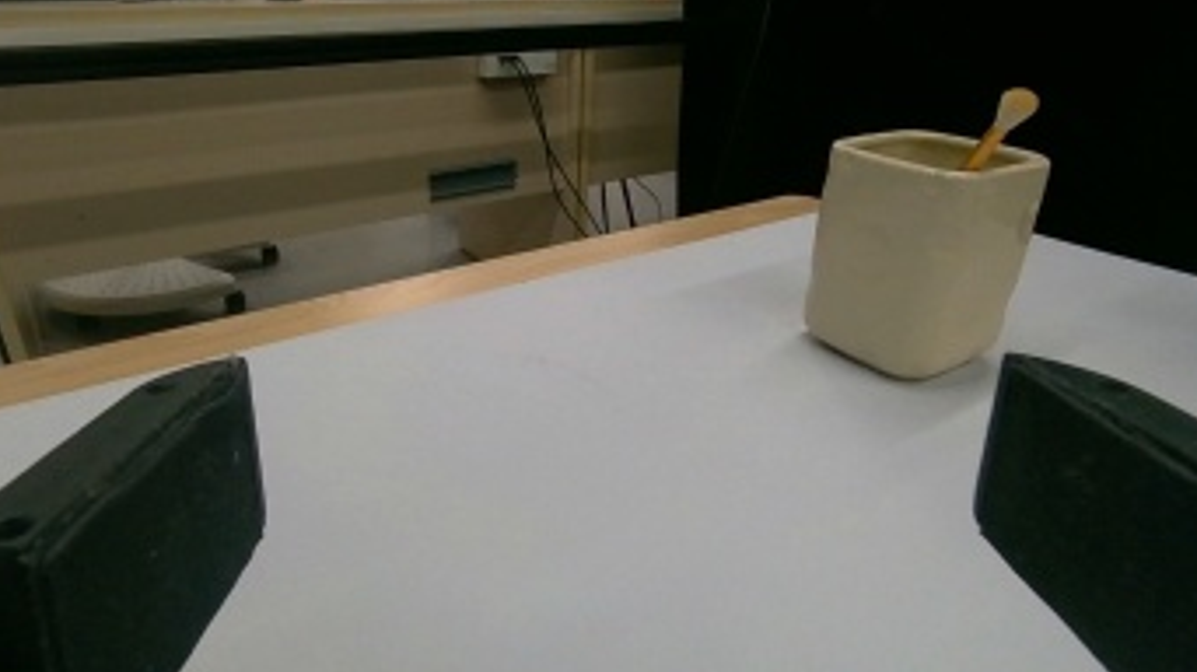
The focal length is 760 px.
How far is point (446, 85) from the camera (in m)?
1.471
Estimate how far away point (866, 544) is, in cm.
27.3
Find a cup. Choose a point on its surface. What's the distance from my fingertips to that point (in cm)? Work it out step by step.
Where the fingertips would meet: at (601, 390), depth ≈ 11.4 cm
Cup: at (925, 229), depth ≈ 34.2 cm
Ahead = object depth - fingertip depth = 34.2 - 11.4 = 22.8 cm
Right of the fingertips ≈ 16.6 cm
Down from the fingertips ≈ -5.7 cm
Total distance = sqrt(ahead^2 + right^2 + down^2) = sqrt(22.8^2 + 16.6^2 + (-5.7)^2) = 28.8 cm
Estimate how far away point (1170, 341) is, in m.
0.422
